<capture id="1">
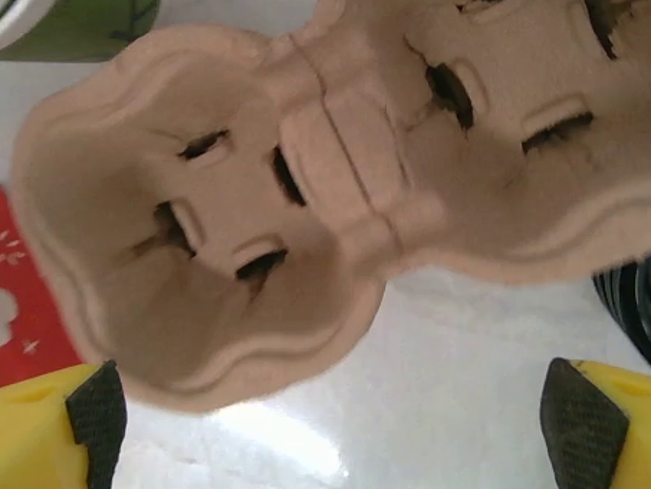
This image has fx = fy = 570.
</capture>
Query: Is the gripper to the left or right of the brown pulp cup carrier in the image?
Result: left
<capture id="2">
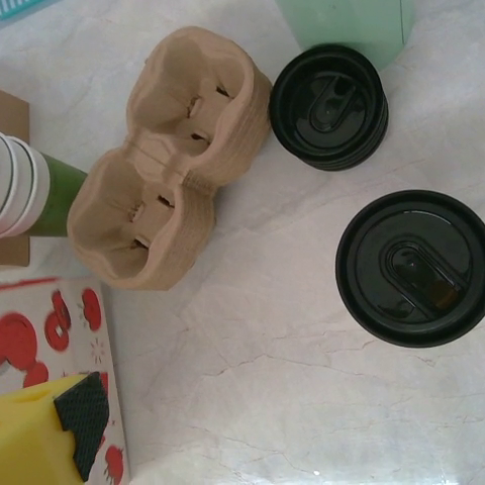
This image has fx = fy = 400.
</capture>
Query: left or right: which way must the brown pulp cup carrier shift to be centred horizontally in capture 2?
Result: right
